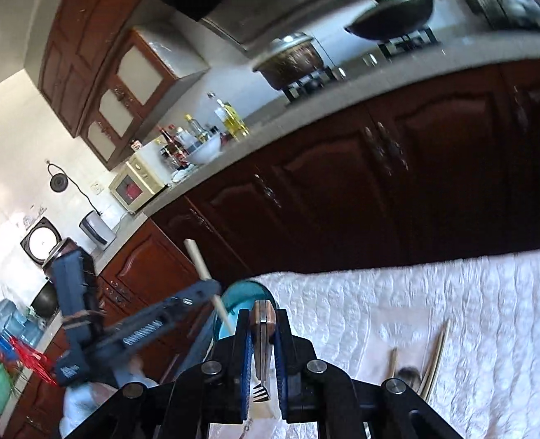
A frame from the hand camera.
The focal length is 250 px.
[INFO] estimated 3D distance, the fork seen at (261,331) to the spoon seen at (409,375): 28 centimetres
[INFO] lens-to-spoon seen at (409,375) distance: 24 centimetres
[INFO] camera-to-fork seen at (261,331) distance: 10 centimetres
